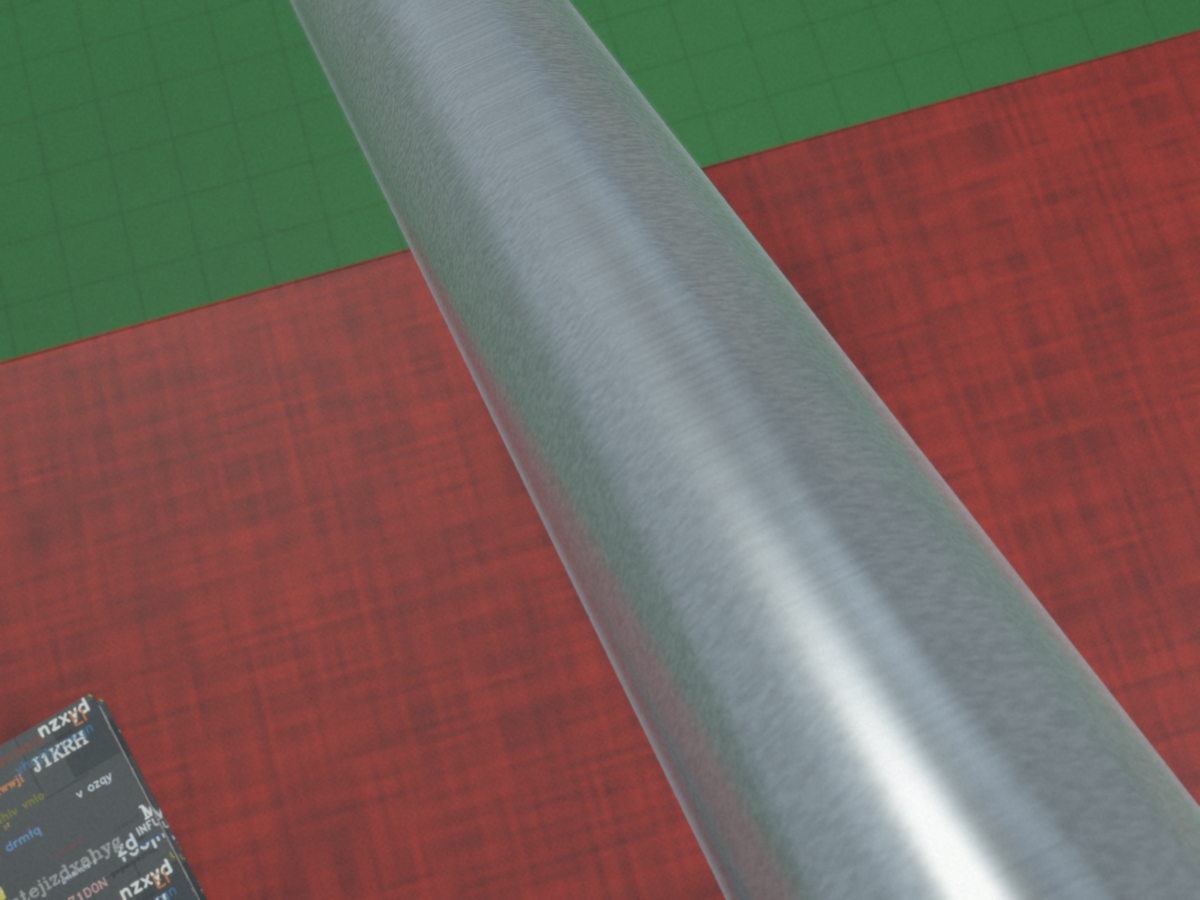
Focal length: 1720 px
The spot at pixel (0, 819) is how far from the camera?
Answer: around 18.7 inches
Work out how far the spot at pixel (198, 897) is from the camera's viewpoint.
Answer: around 18.7 inches
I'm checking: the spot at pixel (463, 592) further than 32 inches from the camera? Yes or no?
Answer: no
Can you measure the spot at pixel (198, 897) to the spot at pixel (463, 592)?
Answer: around 4.4 inches
